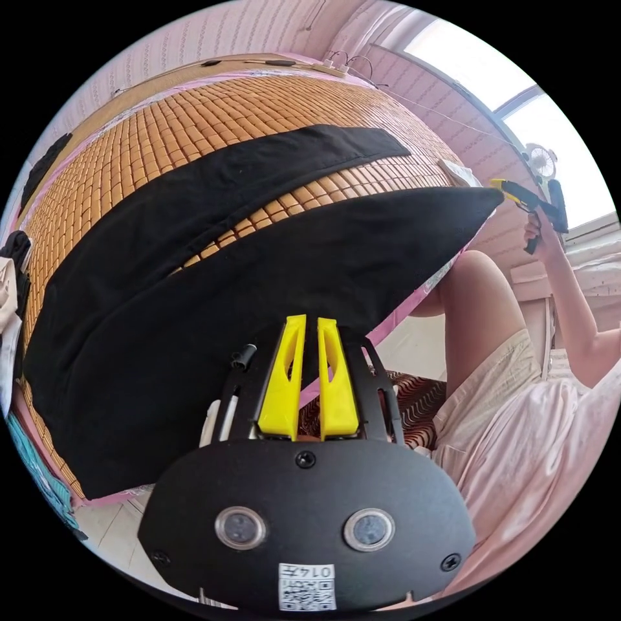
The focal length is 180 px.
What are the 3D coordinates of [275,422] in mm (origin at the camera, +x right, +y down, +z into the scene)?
(-14, 40, 62)

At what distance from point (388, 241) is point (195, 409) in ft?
0.929

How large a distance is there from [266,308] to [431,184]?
424mm

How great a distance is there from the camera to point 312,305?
18.0 cm

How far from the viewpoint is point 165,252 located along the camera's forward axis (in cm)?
14.2

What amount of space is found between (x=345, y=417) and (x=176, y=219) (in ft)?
0.755

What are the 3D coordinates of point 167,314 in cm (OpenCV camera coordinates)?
(-13.4, -0.2, 13.8)

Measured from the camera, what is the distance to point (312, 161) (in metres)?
0.197

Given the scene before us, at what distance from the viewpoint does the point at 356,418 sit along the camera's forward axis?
0.208ft

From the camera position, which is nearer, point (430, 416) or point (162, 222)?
point (162, 222)

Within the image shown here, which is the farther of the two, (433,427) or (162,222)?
(433,427)

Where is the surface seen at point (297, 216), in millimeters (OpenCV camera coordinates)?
(-16, -109, 179)

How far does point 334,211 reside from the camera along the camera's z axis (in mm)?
190

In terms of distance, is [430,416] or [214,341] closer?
[214,341]

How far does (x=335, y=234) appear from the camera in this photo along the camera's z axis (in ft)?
0.611

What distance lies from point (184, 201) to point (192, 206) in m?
0.016

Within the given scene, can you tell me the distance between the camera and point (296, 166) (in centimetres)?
19.0

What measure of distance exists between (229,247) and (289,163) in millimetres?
145

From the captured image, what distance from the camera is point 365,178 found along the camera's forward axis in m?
0.224

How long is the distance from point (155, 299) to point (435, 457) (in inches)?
15.34

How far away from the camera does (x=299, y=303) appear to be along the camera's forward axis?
17.7 centimetres
